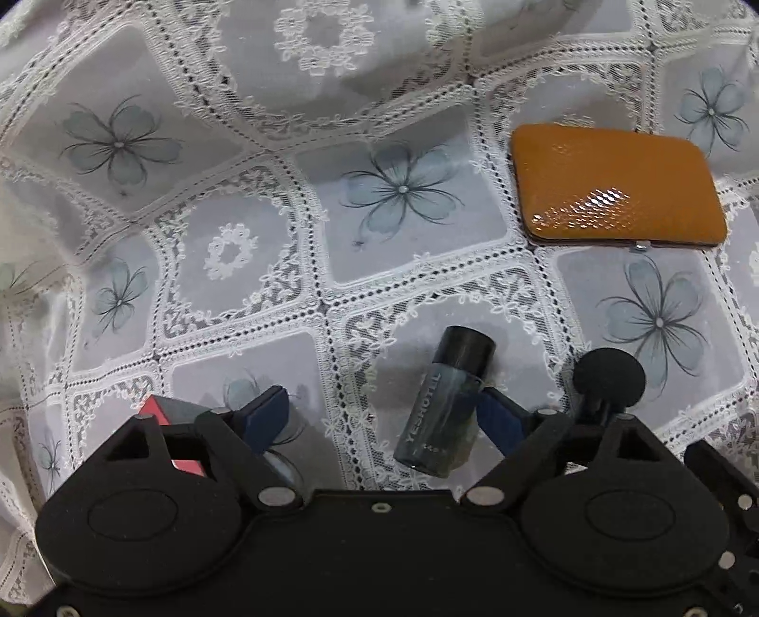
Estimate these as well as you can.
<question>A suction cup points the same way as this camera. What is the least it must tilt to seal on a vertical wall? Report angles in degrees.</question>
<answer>68</answer>
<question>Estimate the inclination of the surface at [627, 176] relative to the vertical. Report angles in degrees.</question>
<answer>80</answer>
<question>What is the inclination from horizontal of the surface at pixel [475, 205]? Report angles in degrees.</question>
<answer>0</answer>
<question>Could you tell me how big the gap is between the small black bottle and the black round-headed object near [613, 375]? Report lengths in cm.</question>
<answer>3.9</answer>
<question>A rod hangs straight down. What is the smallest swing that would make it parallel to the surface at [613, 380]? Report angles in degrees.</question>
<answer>72</answer>
